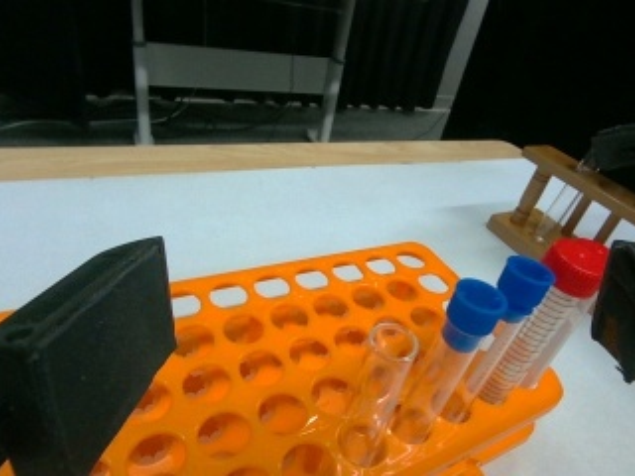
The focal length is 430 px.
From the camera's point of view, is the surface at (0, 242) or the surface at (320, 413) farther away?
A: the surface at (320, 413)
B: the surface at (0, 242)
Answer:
B
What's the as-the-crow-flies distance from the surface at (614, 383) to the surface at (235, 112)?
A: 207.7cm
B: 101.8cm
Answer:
A
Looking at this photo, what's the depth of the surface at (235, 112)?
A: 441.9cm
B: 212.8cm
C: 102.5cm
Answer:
B
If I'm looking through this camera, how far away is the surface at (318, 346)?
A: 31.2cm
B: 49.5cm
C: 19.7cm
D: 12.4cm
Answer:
C
